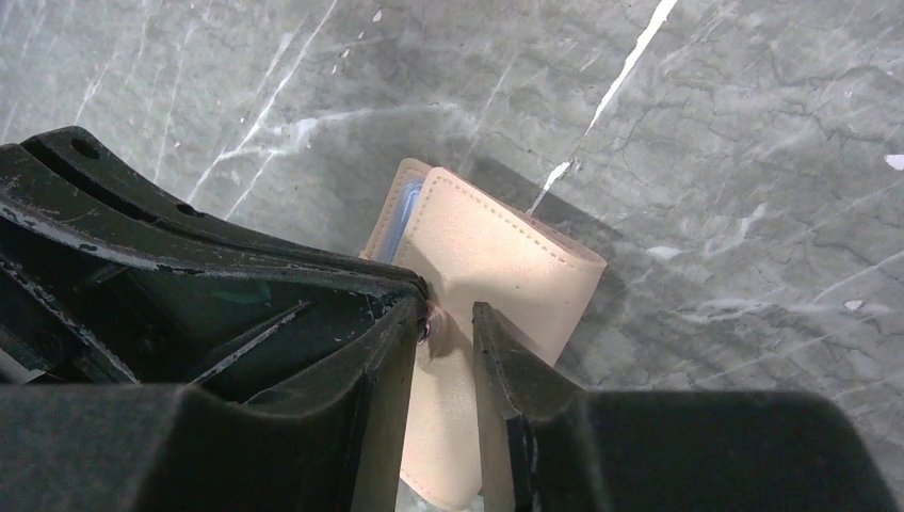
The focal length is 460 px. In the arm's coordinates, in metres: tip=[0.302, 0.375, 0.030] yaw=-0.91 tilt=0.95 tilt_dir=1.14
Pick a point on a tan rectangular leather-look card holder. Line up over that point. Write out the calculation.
Tan rectangular leather-look card holder: at (487, 256)
Where the gripper would land: (480, 301)
Error right in the image: about 0.013 m
Error up in the image: about 0.018 m
Image right, in the arm's axes = (cos(yaw), sin(yaw)) = (cos(-0.91), sin(-0.91)) = (0.614, -0.790)
Image up, in the arm's axes = (-sin(yaw), cos(yaw)) = (0.790, 0.614)
Move = error right * image right + error up * image up = 0.013 * (0.614, -0.790) + 0.018 * (0.790, 0.614) = (0.022, 0.001) m
Goal = tip + move = (0.302, 0.375) + (0.022, 0.001) = (0.324, 0.376) m
Distance to move = sqrt(0.022^2 + 0.001^2) = 0.022 m
Lined up to begin with (within 0.02 m)? 0.022 >= 0.02, so no
